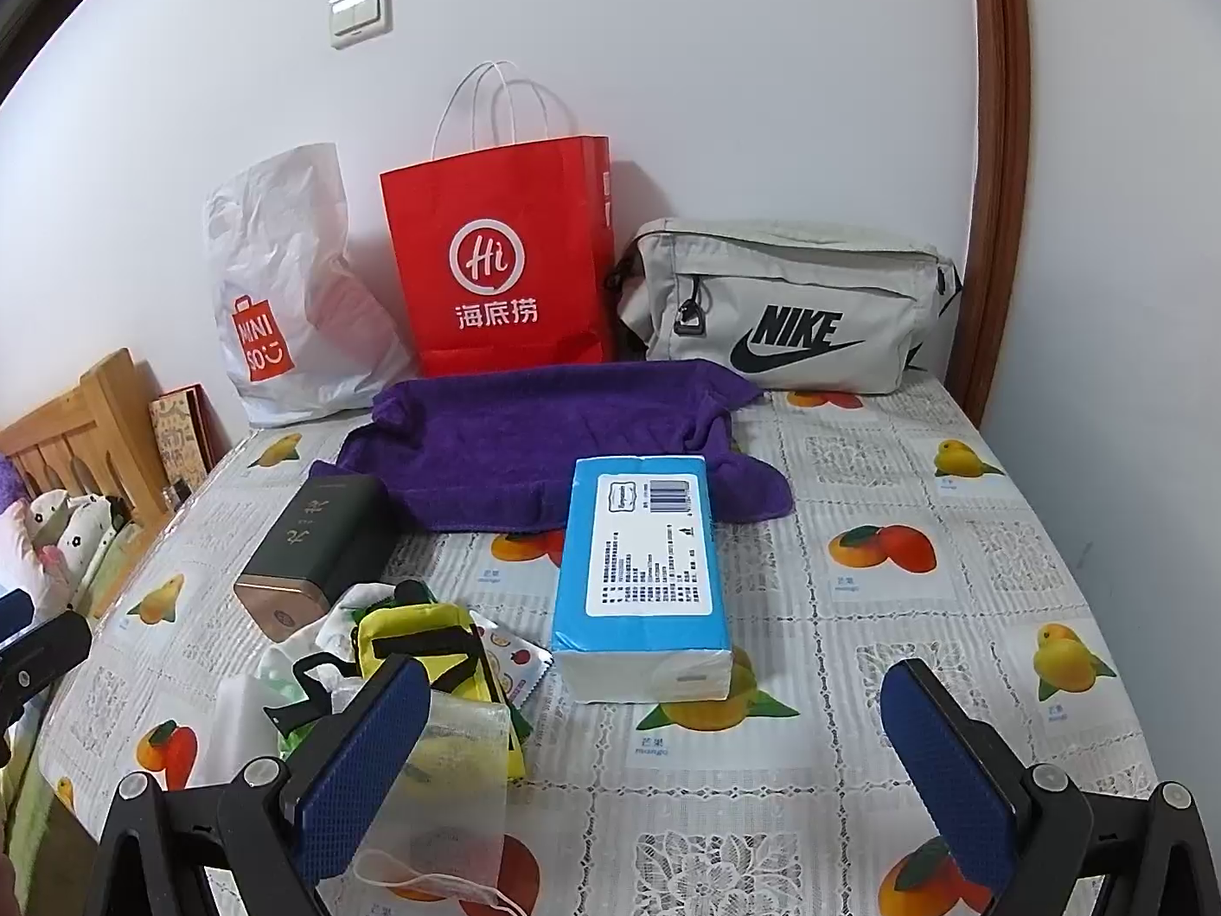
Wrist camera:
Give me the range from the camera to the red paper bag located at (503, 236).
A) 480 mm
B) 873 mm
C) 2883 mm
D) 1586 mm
A
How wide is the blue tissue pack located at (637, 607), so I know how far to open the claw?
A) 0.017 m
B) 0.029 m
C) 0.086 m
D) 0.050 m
C
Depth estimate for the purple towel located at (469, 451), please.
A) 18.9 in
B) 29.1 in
A
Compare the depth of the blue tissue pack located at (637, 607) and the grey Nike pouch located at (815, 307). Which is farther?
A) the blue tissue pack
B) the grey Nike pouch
B
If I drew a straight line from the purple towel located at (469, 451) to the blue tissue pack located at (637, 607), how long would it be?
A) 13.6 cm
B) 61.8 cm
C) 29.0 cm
C
